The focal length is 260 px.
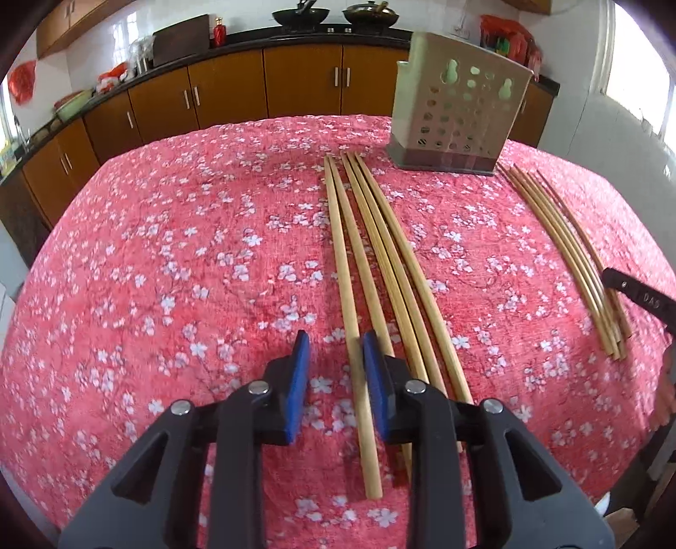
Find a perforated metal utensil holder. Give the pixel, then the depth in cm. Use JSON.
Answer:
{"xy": [458, 105], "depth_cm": 18.2}

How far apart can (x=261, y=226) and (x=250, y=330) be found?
0.08m

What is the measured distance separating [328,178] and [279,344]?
150mm

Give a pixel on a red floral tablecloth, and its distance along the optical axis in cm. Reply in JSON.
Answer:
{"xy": [168, 253], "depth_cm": 16.2}

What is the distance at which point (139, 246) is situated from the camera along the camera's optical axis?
166 mm

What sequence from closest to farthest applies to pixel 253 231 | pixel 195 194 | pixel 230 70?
pixel 253 231 → pixel 195 194 → pixel 230 70

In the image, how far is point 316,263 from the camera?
6.32 inches

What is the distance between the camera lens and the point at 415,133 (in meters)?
0.21

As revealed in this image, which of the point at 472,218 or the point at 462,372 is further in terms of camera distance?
the point at 472,218

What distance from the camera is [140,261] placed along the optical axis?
15.7cm

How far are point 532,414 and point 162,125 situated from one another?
1.62 meters

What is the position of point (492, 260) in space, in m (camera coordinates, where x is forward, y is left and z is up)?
(0.167, -0.114, 0.011)

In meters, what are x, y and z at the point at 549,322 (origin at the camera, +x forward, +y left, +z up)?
(0.136, -0.150, -0.033)

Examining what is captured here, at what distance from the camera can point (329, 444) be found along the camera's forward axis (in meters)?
0.10

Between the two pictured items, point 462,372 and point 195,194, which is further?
point 195,194

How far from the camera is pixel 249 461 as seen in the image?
0.05 metres

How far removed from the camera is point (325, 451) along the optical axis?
3.78 inches

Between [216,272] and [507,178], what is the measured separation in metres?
0.33

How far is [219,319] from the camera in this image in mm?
134
